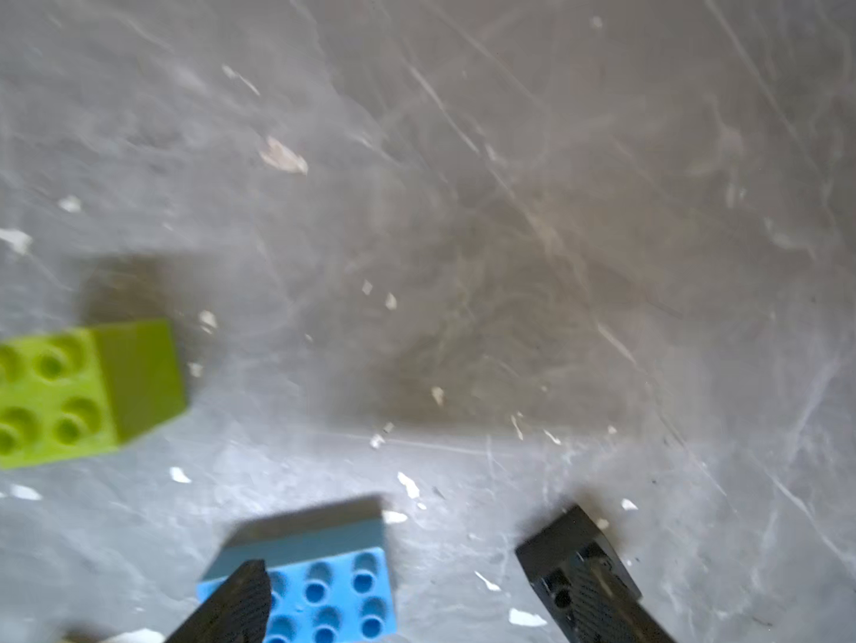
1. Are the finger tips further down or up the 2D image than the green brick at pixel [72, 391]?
down
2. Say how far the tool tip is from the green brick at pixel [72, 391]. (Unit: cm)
around 10.2 centimeters
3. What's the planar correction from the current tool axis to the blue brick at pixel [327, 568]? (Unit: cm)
left: 3.1 centimeters / down: 3.8 centimeters
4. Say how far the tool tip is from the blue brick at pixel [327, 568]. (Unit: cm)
around 5.8 centimeters
